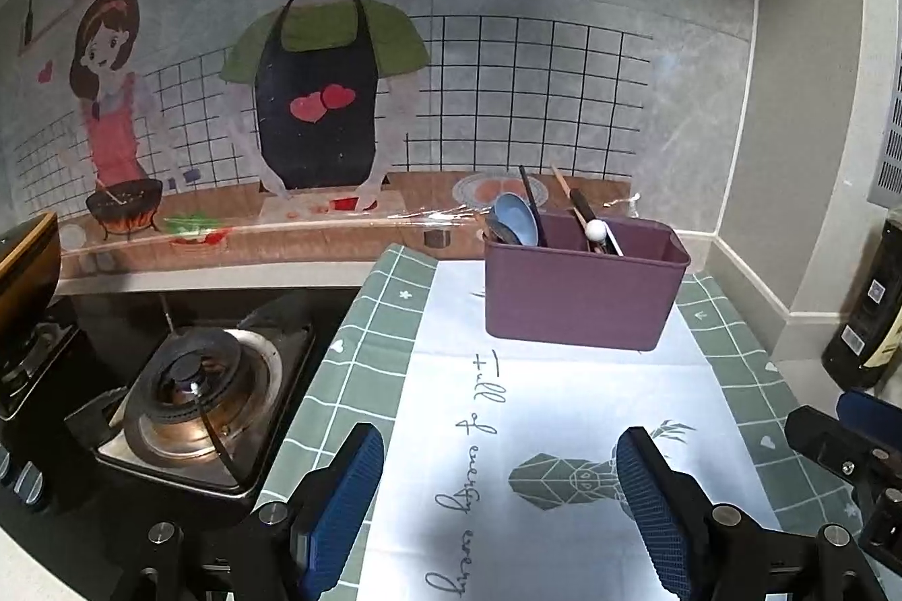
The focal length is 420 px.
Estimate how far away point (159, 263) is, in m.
0.502
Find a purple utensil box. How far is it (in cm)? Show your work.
Location: (566, 294)
Edge pixels: (485, 271), (678, 288)
Size in pixels = sqrt((678 - 485)^2 + (288 - 271)^2) = 194 px
Real size: about 18.0 cm
Depth = focal length * real size / size in pixels = 420 * 18.0 / 194 = 39.0 cm
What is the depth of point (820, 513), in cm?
23.3
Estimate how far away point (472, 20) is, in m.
0.373
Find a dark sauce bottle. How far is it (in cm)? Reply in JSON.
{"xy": [854, 349], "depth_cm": 33.9}
